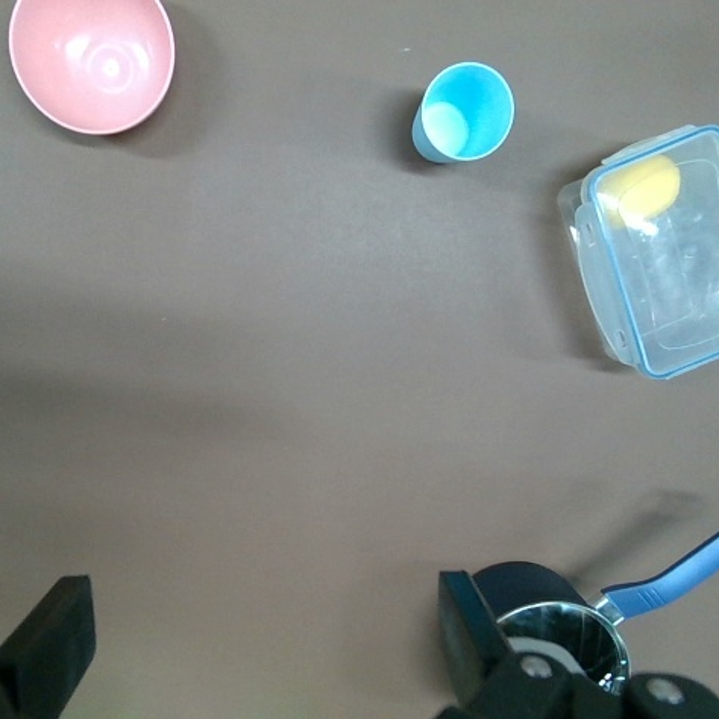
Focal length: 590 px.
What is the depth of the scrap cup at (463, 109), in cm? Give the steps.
Real span ≈ 8.3 cm
Endpoints: (463, 62), (463, 160)
Span in the image = 160 − 62 = 98 px
Depth = focal length × real span ÷ span in the image = 590 × 8.3 ÷ 98 = 50.0 cm
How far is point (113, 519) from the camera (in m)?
0.61
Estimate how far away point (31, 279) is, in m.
0.56
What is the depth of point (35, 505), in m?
0.60
